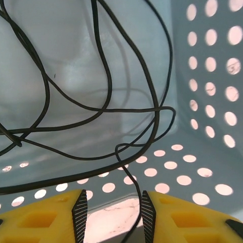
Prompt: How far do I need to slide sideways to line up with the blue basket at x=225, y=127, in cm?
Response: 6.6 cm right

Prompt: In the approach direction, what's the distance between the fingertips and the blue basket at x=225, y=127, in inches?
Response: 1.5 in

